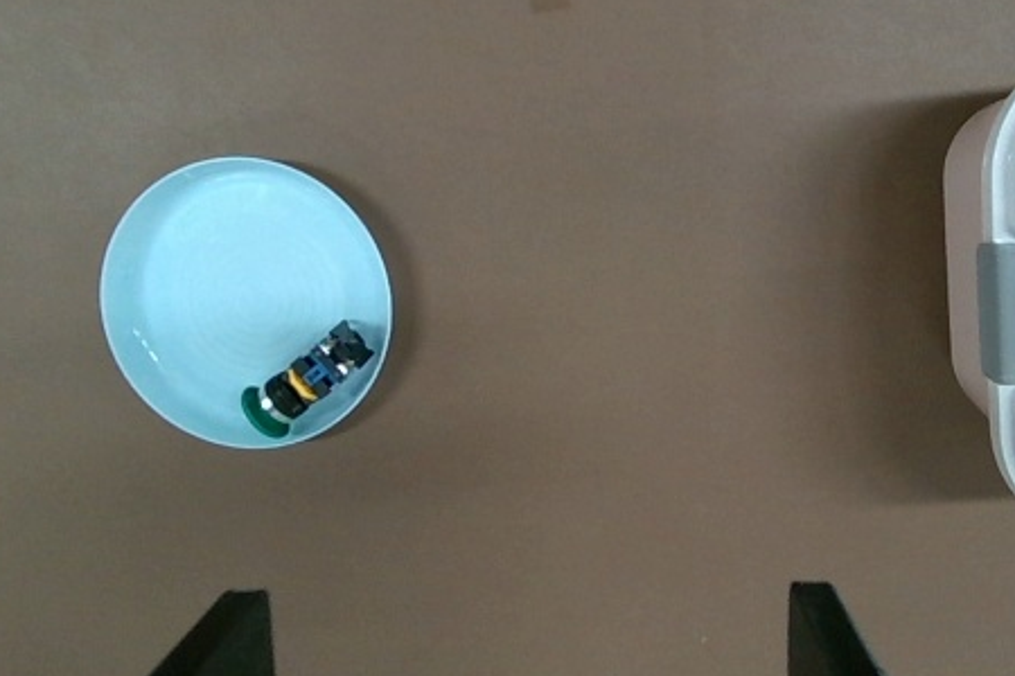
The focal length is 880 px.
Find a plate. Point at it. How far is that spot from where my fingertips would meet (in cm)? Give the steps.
Where the fingertips would meet: pixel (536, 601), depth ≈ 16.4 cm
Plate: pixel (240, 260), depth ≈ 55.7 cm
Forward = object depth - fingertip depth = 55.7 - 16.4 = 39.3 cm
Right of the fingertips ≈ -21.4 cm
Down from the fingertips ≈ -6.9 cm
Straight-line distance = sqrt(forward^2 + right^2 + down^2) = sqrt(39.3^2 + (-21.4)^2 + (-6.9)^2) = 45.3 cm
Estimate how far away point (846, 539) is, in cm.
56.7
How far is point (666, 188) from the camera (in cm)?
54.2
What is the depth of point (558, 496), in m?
0.571
